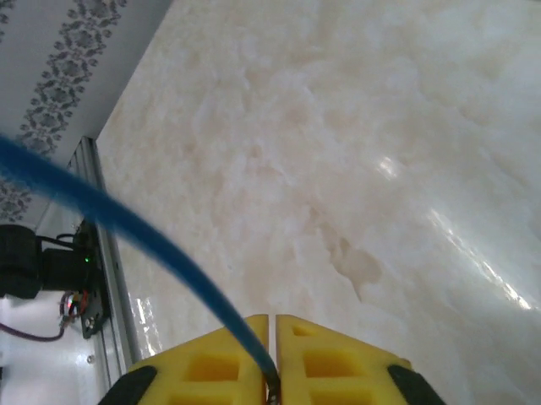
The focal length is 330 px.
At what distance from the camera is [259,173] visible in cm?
30.8

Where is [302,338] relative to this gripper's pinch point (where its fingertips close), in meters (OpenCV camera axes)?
(0.006, -0.005, -0.019)

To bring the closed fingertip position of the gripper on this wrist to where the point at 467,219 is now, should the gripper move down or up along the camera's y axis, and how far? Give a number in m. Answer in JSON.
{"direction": "up", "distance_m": 0.028}

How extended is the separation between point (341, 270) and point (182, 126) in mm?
287

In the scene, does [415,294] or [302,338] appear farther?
[415,294]

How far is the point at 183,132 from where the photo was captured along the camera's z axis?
417 millimetres

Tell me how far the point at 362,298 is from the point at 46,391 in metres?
0.598

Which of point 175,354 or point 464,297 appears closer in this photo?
point 175,354

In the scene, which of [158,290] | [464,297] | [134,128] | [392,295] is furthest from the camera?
[134,128]

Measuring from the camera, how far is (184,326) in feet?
1.112

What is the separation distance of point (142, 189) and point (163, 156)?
61mm

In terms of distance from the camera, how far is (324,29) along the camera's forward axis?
0.950ft

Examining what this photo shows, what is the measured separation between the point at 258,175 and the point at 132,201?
25.1 cm

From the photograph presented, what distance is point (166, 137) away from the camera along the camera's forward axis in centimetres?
44.3

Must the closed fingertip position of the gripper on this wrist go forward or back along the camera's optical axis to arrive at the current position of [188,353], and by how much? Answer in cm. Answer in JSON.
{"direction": "back", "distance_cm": 2.5}

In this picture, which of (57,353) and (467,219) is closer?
(467,219)

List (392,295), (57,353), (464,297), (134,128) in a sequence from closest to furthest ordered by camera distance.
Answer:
(464,297), (392,295), (134,128), (57,353)

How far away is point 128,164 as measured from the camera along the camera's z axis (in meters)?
0.508

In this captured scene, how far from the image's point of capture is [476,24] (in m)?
0.204

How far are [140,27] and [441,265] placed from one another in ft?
2.105

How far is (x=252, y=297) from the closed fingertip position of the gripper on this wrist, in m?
0.196

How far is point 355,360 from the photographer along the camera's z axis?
0.067 m

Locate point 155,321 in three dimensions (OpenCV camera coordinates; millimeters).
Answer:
(-131, 132, 376)

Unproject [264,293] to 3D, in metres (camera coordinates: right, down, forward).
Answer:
(-0.005, 0.072, 0.276)

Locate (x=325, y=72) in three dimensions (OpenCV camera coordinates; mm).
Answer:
(46, -113, 280)

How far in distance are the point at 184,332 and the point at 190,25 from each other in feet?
1.324

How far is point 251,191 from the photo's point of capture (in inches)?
12.26
